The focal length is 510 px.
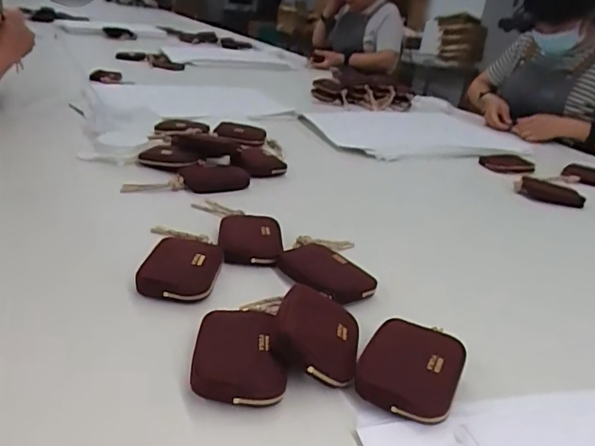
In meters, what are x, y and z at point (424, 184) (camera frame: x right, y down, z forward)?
(0.259, -0.078, 1.075)

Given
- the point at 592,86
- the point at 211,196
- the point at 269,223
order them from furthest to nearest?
the point at 592,86 → the point at 211,196 → the point at 269,223

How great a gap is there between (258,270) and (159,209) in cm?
24.4

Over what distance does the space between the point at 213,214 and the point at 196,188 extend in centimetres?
8.3

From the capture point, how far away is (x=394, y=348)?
479 millimetres

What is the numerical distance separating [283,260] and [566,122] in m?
1.224

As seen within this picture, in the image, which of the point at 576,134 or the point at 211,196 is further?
the point at 576,134

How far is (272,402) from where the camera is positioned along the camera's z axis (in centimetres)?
42.8

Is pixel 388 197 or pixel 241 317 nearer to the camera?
pixel 241 317

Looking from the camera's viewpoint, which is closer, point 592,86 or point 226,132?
point 226,132

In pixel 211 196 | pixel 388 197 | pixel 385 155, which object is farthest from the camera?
pixel 385 155

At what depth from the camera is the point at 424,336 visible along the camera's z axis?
1.628 ft

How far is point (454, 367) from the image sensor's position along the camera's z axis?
47.4cm

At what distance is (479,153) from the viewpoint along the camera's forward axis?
3.913 ft

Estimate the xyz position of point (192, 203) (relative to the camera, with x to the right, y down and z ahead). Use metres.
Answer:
(-0.159, -0.030, 0.766)

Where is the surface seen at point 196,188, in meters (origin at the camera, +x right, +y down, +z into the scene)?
(-0.161, -0.055, 0.808)

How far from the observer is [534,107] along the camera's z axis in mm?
1498

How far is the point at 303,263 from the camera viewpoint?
0.635 m

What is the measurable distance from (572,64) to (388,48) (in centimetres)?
98.2

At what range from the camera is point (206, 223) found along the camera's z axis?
2.469 ft

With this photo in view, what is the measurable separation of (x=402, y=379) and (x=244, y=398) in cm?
13.4

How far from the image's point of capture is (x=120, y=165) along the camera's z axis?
0.828 metres

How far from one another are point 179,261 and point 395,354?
0.252 meters
